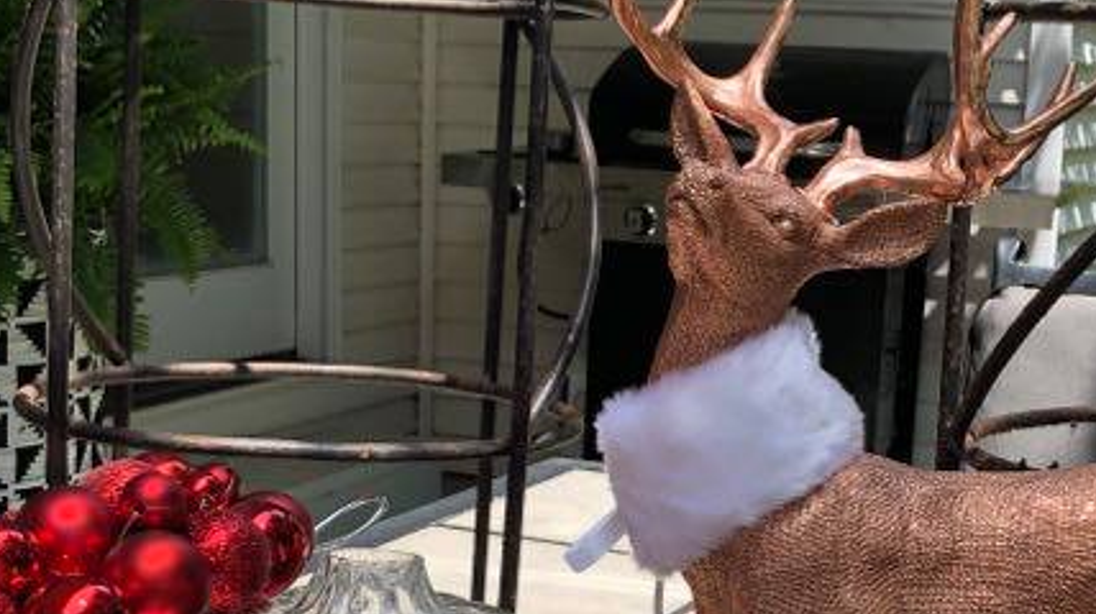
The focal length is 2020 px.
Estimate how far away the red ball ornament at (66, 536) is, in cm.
100.4
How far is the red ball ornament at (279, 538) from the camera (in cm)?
122.5
